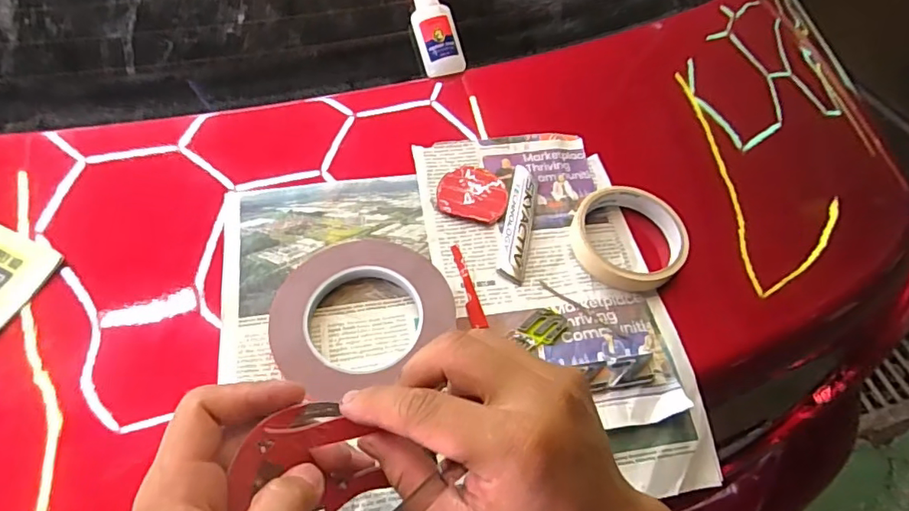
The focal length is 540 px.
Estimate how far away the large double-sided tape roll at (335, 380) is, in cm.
37.9
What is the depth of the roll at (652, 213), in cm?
42.2
